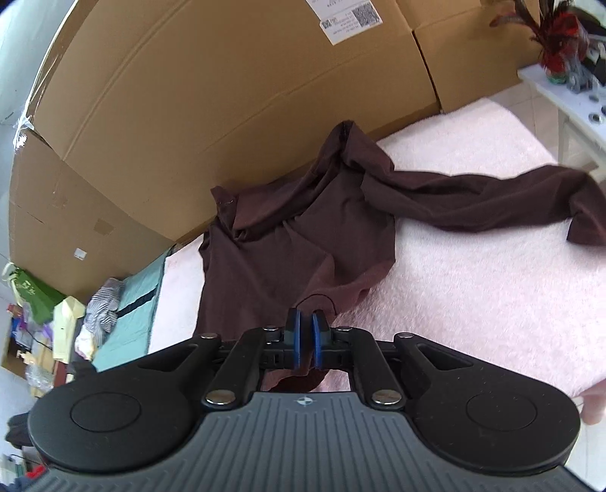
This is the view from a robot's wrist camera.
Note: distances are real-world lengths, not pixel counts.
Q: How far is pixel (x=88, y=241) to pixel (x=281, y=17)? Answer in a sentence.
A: The direct distance between pixel (x=88, y=241) and pixel (x=281, y=17) works out to 31.5 inches.
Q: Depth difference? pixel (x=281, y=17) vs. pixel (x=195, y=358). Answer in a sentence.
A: Along the optical axis, pixel (x=281, y=17) is offset behind pixel (x=195, y=358) by 7.8 inches.
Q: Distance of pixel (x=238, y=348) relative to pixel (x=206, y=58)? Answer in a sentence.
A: A string stretched from pixel (x=206, y=58) to pixel (x=238, y=348) would measure 15.7 inches.
